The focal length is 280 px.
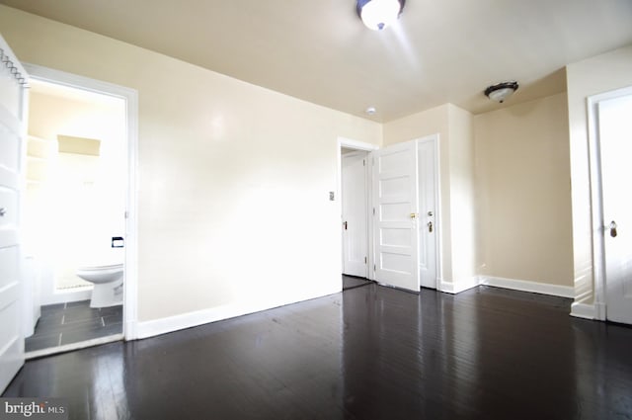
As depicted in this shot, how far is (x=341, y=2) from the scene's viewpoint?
203 cm

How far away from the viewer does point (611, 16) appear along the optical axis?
7.29 feet

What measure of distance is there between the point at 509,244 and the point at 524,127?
1.65 meters

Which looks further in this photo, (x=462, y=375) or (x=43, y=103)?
(x=43, y=103)

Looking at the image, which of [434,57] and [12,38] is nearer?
[12,38]

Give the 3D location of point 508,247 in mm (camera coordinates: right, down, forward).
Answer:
(2797, 546, 4117)

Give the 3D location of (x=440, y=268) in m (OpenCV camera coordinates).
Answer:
(1.75, 0.82, 3.96)

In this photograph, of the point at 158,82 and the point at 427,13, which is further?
the point at 158,82

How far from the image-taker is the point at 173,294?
8.73ft

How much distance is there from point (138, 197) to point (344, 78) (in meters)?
2.40

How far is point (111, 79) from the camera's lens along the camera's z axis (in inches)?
95.1

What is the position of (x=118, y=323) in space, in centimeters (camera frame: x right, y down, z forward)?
(-200, 115, 288)

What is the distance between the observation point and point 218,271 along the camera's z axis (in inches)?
116

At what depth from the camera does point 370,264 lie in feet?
15.3

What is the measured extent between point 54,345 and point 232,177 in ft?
6.78

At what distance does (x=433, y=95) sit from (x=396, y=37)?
144cm

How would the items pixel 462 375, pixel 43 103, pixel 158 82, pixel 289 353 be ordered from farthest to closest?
pixel 43 103
pixel 158 82
pixel 289 353
pixel 462 375

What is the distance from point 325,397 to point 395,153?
336 centimetres

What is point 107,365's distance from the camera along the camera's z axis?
6.67ft

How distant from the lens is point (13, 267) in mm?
1881

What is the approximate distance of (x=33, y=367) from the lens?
6.60 feet

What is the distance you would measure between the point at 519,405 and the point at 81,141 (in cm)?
520

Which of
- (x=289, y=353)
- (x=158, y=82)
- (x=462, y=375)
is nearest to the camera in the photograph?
(x=462, y=375)
